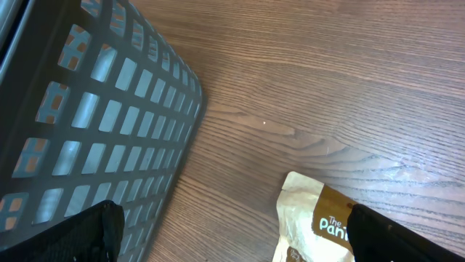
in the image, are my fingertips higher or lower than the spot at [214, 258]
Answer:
higher
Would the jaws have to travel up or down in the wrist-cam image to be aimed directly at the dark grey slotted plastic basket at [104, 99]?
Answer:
up
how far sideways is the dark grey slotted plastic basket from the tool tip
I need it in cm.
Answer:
9.6 cm to the left
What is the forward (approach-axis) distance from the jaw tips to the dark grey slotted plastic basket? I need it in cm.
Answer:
around 9.7 cm
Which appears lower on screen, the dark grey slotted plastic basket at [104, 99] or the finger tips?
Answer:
the finger tips
